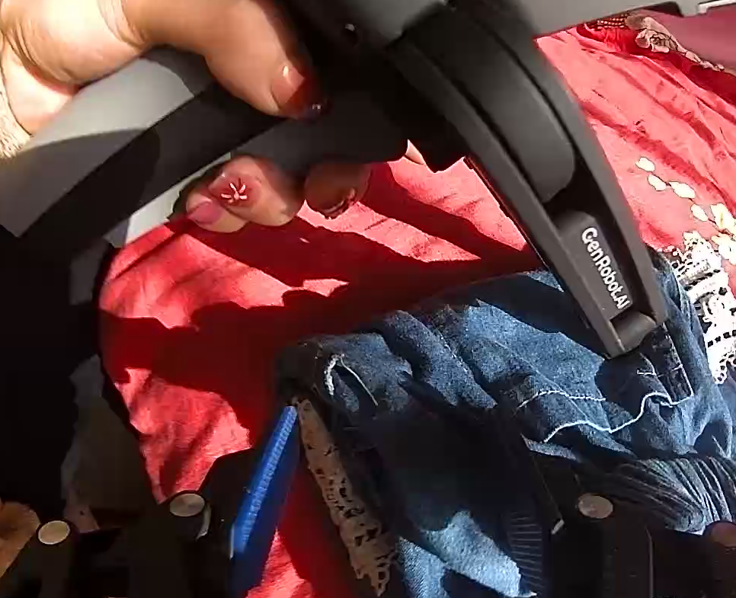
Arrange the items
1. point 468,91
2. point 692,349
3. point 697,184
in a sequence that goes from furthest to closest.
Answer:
1. point 697,184
2. point 692,349
3. point 468,91

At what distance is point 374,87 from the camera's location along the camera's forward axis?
0.250 ft

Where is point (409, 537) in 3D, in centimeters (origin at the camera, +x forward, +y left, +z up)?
(11.7, -1.1, -6.6)

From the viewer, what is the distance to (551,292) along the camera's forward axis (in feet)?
0.574

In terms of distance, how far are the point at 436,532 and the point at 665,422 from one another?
8.7cm

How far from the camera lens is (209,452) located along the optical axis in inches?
7.05

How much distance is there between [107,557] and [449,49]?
0.348 ft

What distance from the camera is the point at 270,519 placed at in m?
0.086

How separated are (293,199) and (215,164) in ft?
0.074

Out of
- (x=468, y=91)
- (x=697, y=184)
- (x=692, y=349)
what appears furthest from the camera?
(x=697, y=184)

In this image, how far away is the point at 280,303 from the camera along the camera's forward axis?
20.7cm

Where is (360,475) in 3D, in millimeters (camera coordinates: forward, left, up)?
(140, 3, -55)

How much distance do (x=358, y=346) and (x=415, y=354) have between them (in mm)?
20

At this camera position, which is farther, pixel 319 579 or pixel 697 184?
pixel 697 184

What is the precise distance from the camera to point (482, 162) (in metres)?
0.072

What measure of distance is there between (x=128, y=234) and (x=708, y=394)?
0.200 m

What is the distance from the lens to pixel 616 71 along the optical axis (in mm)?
381

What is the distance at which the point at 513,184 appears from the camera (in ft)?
0.242

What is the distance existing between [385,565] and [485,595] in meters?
0.032

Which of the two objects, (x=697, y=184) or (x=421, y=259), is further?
(x=697, y=184)

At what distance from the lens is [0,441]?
197 millimetres

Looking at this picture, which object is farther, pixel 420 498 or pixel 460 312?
pixel 460 312

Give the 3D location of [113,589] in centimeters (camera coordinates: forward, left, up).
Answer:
(6.4, 4.8, -5.3)
